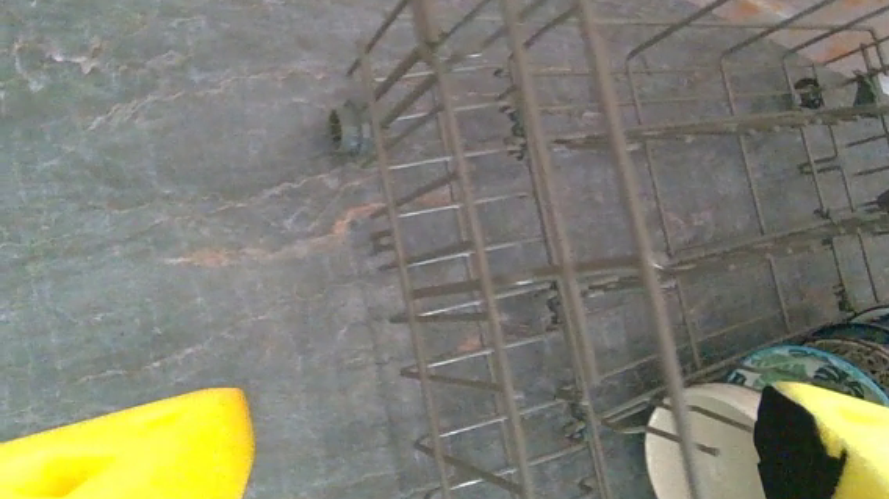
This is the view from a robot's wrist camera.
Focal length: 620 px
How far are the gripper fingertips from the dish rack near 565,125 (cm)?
40.3 cm

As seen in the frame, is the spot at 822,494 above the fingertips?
no

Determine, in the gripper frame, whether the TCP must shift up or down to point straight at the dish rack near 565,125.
down

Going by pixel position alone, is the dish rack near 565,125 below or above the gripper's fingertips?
above

